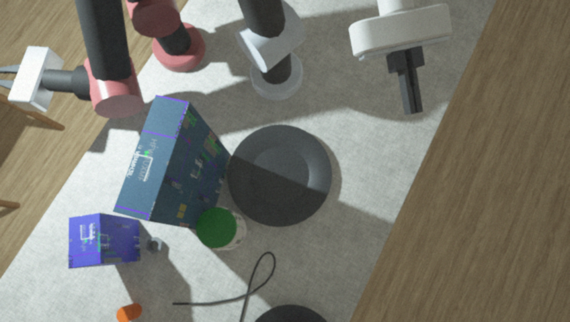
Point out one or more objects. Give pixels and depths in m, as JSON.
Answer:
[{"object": "nut", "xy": [150, 243], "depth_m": 0.767}, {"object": "jar", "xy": [220, 229], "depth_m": 0.665}, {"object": "plate", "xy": [279, 176], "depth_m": 0.796}, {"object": "box", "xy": [173, 167], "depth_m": 0.520}]

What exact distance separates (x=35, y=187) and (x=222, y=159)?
1.230 m

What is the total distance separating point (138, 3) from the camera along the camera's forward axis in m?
0.663

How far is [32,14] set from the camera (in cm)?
174.9

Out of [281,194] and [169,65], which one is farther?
[169,65]

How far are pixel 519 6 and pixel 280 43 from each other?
152.8cm

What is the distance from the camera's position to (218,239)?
2.165ft

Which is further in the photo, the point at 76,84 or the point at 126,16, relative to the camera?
the point at 126,16

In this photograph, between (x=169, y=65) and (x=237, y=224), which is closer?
(x=237, y=224)

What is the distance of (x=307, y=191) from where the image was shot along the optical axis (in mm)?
782

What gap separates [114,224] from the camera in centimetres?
68.7

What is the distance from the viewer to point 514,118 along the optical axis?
58.40 inches

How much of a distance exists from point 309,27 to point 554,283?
1321 millimetres

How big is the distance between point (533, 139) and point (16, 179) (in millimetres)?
2227

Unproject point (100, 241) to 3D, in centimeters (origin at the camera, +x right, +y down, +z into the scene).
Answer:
(-33.3, 14.5, 63.0)

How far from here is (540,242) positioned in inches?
53.41

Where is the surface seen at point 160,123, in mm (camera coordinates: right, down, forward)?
(-184, -56, 517)

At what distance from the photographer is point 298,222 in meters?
0.756
